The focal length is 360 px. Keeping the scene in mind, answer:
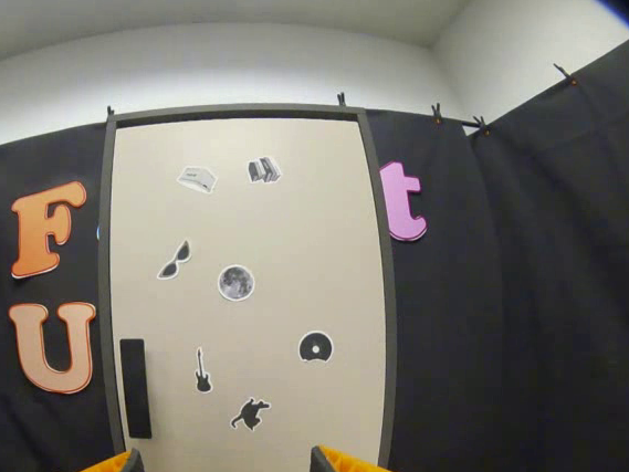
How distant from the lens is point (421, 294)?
107.8 centimetres

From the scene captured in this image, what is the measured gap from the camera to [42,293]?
2.666ft

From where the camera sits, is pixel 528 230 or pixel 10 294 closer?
pixel 10 294

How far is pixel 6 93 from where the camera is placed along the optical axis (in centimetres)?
101.4

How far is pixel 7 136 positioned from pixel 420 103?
1747mm

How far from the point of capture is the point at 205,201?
1.533ft

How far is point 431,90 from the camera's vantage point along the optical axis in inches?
65.13

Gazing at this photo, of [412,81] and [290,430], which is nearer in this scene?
[290,430]

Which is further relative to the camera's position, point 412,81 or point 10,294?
point 412,81

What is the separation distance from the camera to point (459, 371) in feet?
3.38

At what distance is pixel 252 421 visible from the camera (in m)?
0.41

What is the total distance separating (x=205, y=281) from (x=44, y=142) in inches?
40.55

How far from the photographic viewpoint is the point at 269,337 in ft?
1.45

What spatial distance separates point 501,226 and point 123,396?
1217 mm

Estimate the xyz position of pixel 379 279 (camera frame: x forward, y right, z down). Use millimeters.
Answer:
(496, 92, 65)

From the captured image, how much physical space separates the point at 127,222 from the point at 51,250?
66.1cm

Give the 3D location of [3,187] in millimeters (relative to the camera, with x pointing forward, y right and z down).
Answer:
(876, -994, -254)

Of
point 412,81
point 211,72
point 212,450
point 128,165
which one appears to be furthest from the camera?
point 412,81

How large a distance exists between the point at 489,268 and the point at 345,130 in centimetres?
84.9

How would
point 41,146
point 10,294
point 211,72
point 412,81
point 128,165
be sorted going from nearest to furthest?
point 128,165 → point 10,294 → point 41,146 → point 211,72 → point 412,81

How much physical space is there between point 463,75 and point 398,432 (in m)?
1.95

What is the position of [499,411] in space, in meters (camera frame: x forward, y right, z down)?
(0.974, 0.669, 0.610)

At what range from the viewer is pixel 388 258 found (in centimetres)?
51.0
